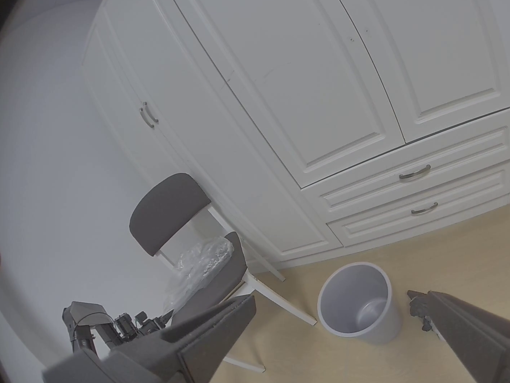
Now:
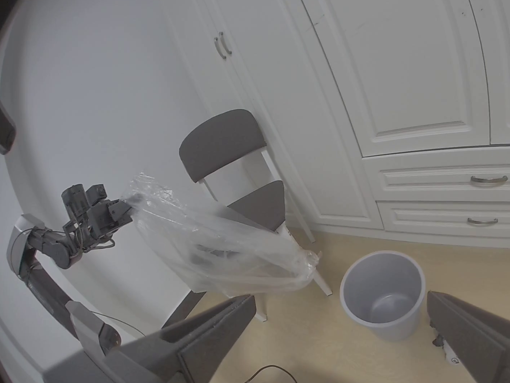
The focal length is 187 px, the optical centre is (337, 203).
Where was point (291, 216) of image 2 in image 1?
[254, 263]
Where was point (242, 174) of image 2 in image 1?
[196, 236]
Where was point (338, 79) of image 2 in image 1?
[260, 126]
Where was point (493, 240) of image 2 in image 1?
[442, 221]
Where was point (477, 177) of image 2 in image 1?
[404, 174]
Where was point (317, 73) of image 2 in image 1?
[240, 125]
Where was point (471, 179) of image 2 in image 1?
[400, 177]
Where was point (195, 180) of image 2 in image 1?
[151, 254]
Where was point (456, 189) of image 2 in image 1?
[390, 190]
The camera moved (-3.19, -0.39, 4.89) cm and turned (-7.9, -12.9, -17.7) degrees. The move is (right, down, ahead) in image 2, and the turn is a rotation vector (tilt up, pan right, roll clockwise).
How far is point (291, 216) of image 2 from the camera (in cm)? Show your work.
Match in image 1: (254, 263)
Lens distortion: too large to triangulate
Depth by eye ≈ 112.1 cm
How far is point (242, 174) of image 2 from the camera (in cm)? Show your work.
Match in image 1: (196, 236)
Lens distortion: too large to triangulate
Depth by eye ≈ 109.7 cm
